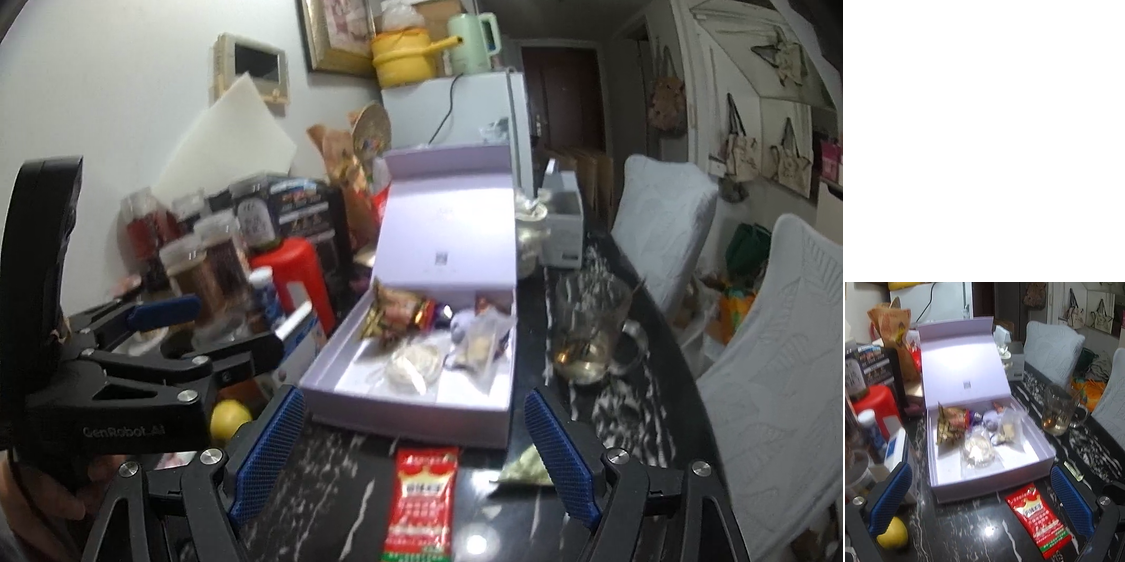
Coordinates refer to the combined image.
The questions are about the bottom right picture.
- Looking at this photo, what's the depth of the round cake at (978, 451)? Round it. Don't use digits.
- Fourteen inches.
- Looking at this photo, what's the depth of the open lavender box at (995, 486)? Round it. Don't use digits.
- Eleven inches.
- Looking at this photo, what's the depth of the spot at (1110, 339)? Round it. Don't use digits.
- Sixty-one inches.
- Looking at this photo, what's the depth of the spot at (956, 294)? Round it. Don't use digits.
- Thirty-three inches.
- Looking at this photo, what's the depth of the red plastic stool at (876, 403)? Round it. Don't use digits.
- Eleven inches.
